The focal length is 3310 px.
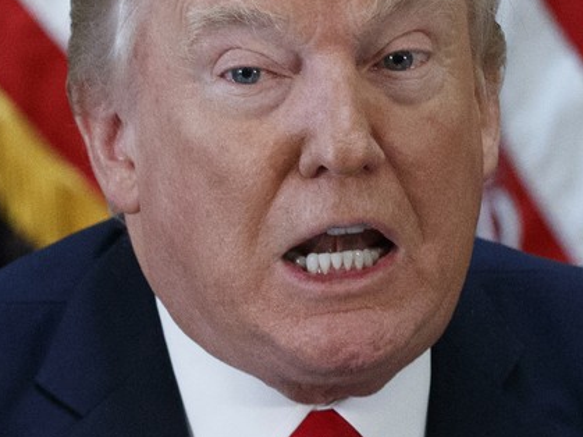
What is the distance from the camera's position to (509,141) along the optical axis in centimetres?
561

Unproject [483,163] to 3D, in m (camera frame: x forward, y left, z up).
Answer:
(3.24, -0.19, 0.05)

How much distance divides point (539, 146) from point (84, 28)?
2.42 metres

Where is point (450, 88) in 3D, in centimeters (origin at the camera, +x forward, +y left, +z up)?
(305, -15, 12)

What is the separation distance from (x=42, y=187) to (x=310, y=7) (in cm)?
266

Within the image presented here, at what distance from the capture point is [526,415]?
11.7 feet

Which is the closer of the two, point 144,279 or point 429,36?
point 429,36

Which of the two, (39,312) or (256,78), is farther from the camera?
(39,312)

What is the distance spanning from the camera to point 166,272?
3189 millimetres

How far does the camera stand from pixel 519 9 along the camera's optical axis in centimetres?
545

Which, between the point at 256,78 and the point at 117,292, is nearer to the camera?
the point at 256,78

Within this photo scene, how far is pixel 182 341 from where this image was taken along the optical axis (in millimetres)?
3427

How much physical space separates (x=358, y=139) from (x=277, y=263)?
0.17 metres

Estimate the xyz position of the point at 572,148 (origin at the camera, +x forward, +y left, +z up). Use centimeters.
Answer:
(561, -47, 12)

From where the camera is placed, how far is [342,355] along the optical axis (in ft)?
9.63

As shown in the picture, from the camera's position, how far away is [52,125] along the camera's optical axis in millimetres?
5568

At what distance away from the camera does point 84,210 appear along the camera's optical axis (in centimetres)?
552

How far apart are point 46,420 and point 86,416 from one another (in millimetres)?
41

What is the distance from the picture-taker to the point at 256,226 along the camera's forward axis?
2.96m

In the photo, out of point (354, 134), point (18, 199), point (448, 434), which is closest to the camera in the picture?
point (354, 134)

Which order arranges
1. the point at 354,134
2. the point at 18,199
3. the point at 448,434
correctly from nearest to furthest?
the point at 354,134 → the point at 448,434 → the point at 18,199

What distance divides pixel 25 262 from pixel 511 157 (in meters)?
1.98

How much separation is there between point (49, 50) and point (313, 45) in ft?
8.81
